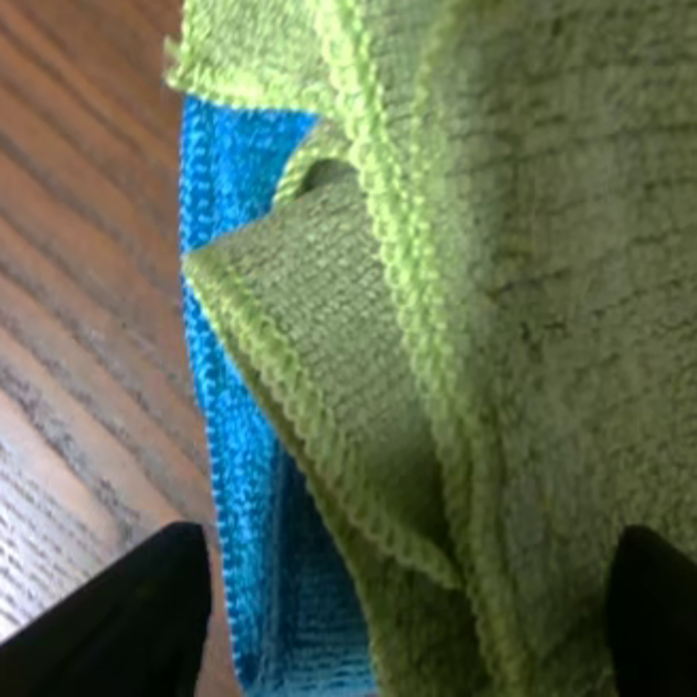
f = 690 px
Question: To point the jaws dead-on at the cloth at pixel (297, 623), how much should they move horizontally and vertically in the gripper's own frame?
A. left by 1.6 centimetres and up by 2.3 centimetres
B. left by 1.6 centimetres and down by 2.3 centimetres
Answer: B.

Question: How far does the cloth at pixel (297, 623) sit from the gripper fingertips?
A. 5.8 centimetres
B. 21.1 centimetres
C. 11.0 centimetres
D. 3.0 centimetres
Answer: D.

